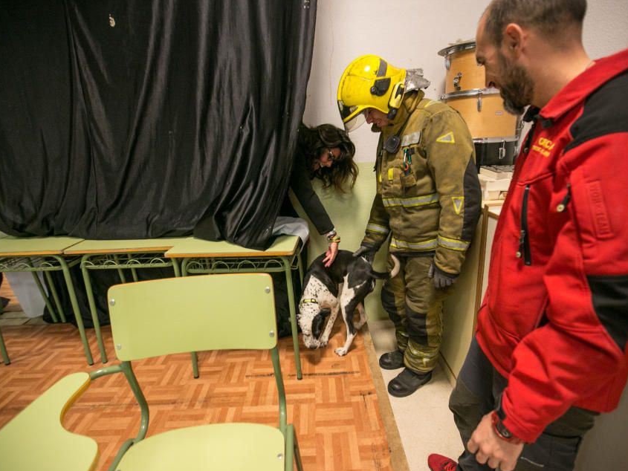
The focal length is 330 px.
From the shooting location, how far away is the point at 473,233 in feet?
4.53

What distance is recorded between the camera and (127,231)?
1.98 m

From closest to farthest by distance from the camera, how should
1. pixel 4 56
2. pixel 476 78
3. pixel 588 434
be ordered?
pixel 588 434
pixel 476 78
pixel 4 56

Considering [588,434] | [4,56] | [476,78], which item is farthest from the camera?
[4,56]

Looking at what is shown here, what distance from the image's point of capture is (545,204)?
0.65m

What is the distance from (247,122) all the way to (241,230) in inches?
22.1

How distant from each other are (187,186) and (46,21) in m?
1.14

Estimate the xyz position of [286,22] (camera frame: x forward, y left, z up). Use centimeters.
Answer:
(162, 13, 105)

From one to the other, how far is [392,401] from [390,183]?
1.09m

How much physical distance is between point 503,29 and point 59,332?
301 centimetres

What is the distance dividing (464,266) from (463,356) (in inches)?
17.9

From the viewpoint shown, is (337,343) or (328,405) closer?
(328,405)

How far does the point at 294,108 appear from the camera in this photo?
1.66 m

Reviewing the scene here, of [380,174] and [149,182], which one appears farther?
[149,182]

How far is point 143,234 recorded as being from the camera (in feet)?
6.48

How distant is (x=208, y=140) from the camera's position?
1.80m

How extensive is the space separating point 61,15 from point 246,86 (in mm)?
1110

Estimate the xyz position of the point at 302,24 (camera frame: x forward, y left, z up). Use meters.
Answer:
(1.58, 0.05, 1.02)

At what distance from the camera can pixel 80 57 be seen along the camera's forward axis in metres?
1.80

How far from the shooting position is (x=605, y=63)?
0.57 metres

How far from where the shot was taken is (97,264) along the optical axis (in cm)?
195

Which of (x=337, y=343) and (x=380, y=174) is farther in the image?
(x=337, y=343)

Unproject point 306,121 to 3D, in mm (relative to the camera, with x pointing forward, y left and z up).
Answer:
(2048, 45, 712)
